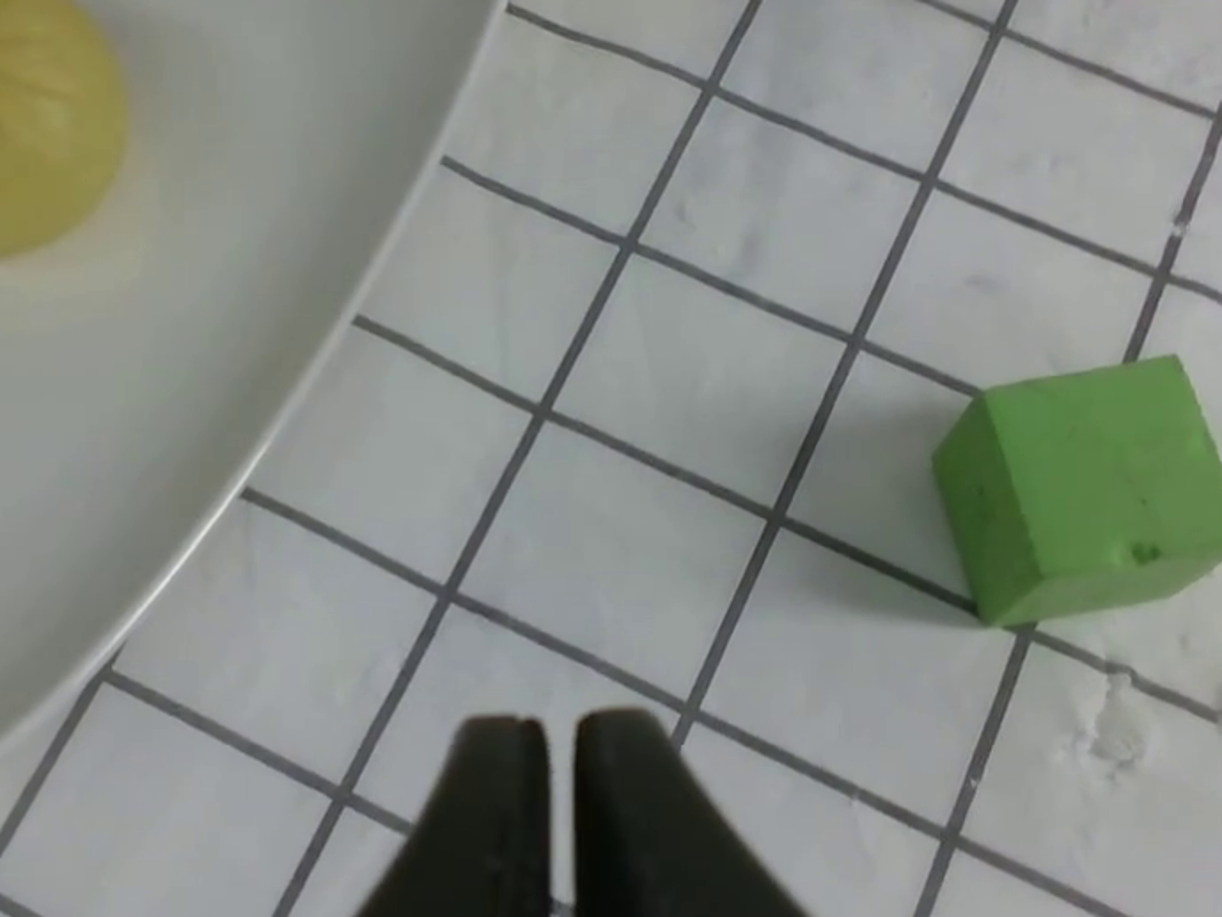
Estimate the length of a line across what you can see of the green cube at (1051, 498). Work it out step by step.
Physical span ≈ 4.6 cm
Edge pixels: (949, 521), (1219, 461)
Span in the image = √((1219 − 949)² + (521 − 461)²) = 277 px
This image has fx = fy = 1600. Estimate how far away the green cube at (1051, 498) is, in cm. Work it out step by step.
Depth = focal length × physical span / span in the image = 1600 × 4.6 / 277 = 26.6 cm
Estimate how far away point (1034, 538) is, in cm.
25.8
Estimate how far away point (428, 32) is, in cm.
32.1
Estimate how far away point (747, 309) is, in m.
0.31
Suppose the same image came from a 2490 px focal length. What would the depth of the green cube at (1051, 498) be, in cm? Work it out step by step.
Depth = focal length × physical span / span in the image = 2490 × 4.6 / 277 = 41.4 cm
